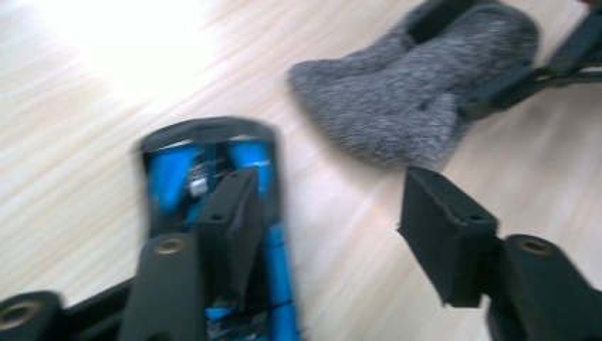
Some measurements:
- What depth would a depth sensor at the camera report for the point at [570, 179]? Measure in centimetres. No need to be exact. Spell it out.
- Nineteen centimetres.
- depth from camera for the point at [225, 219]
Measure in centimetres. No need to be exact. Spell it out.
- Seven centimetres.
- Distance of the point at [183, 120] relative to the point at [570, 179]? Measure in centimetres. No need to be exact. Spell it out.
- Twenty-five centimetres.
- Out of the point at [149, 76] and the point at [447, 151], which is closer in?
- The point at [447, 151].
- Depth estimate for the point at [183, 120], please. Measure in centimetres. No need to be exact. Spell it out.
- Nineteen centimetres.
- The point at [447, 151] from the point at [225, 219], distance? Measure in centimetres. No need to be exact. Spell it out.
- Fifteen centimetres.
